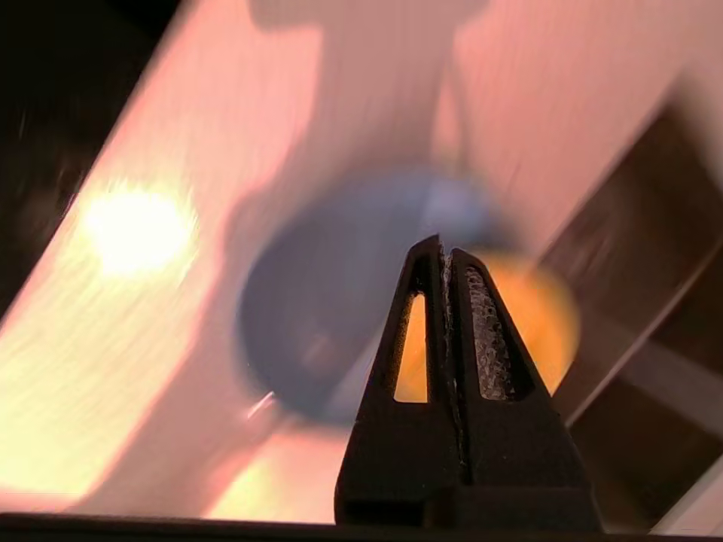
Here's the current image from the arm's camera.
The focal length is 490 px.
Between the plate located at (317, 302) and the point at (161, 159), the one lying at greater depth is the plate located at (317, 302).
From the plate located at (317, 302) to the point at (15, 286) it is 17.3cm.
The depth of the point at (586, 144) is 35.0cm.
The point at (161, 159) and the point at (586, 144) are 28.6cm apart.
